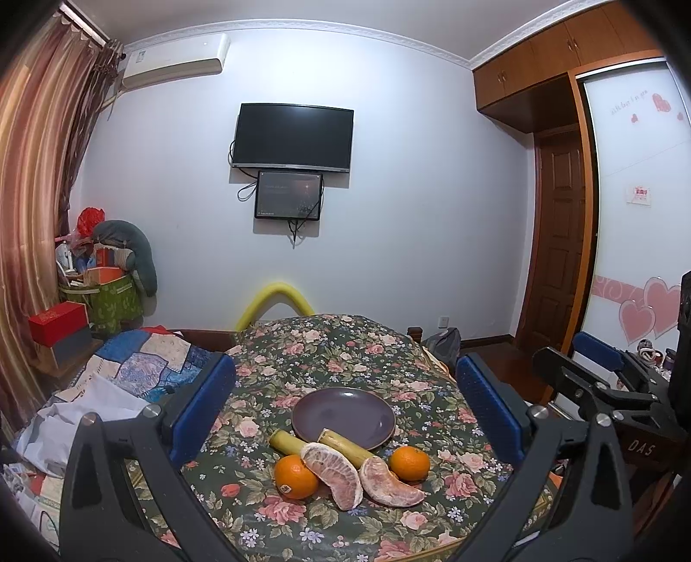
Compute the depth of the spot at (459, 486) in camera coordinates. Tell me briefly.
0.282 meters.
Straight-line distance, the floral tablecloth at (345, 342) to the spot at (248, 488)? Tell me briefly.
0.588 meters or so.
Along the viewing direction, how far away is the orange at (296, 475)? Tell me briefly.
About 0.262 meters.
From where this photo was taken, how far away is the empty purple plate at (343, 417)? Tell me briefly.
The camera is 0.467 meters from the empty purple plate at (343, 417).
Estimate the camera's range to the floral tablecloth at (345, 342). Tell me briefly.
The camera is 0.826 meters from the floral tablecloth at (345, 342).
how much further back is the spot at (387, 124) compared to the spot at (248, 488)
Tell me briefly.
Looks like 1.327 meters.
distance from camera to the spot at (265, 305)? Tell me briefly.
I'd say 1.654 meters.
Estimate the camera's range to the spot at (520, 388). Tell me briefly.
Somewhere near 1.493 meters.
